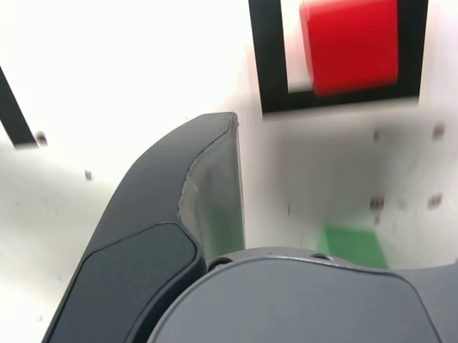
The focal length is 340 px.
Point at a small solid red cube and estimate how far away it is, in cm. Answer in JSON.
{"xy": [349, 30], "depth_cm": 15.8}
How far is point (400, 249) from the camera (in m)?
0.26
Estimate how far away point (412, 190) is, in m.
0.24
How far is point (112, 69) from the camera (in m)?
0.22
